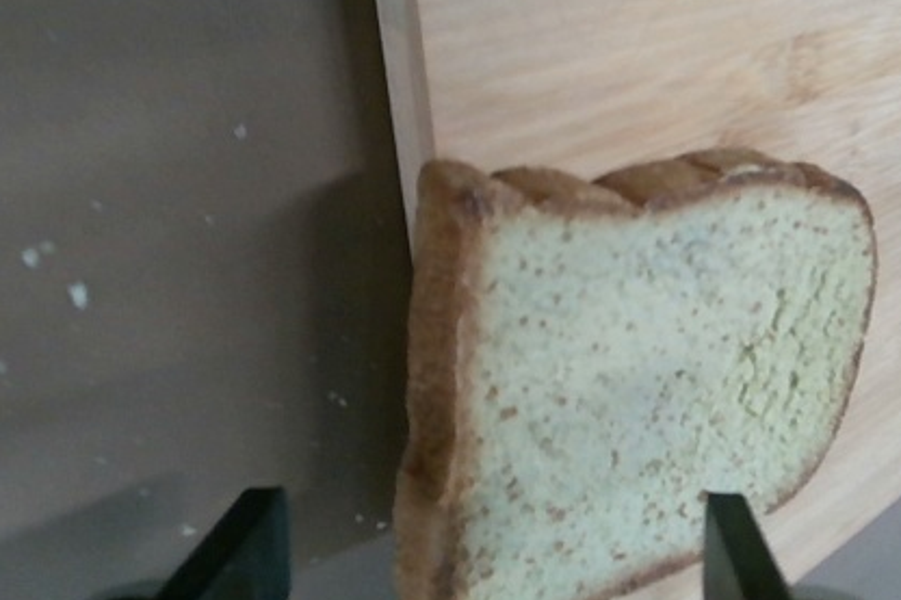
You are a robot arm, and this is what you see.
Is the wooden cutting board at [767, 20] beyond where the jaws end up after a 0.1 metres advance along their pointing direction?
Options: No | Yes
No
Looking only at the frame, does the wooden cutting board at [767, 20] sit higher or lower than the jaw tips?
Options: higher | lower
higher
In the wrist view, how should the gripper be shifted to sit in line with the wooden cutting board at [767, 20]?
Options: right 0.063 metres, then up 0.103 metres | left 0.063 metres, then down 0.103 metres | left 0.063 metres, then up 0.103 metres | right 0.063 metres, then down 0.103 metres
right 0.063 metres, then up 0.103 metres
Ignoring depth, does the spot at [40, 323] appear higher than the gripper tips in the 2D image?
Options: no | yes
yes
